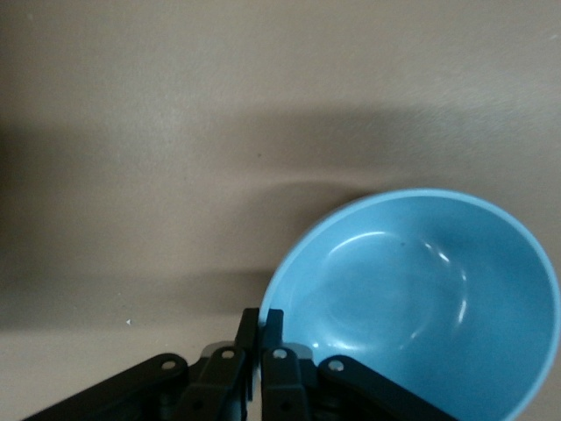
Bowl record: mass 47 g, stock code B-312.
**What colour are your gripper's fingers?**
They are black.

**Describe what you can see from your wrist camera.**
A light blue bowl sits at the lower right on a plain beige surface, with the black gripper fingers at its left rim. The bowl looks empty, and soft shadows stretch across the otherwise mostly bare surface.

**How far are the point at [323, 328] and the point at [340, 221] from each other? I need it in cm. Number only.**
6.1

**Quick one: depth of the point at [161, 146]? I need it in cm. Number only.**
17.0

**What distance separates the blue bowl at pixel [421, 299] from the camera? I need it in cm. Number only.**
18.2

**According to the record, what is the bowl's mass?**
47 g

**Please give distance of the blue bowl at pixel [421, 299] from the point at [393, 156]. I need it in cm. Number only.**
7.8

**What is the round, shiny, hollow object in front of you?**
It is a bowl.

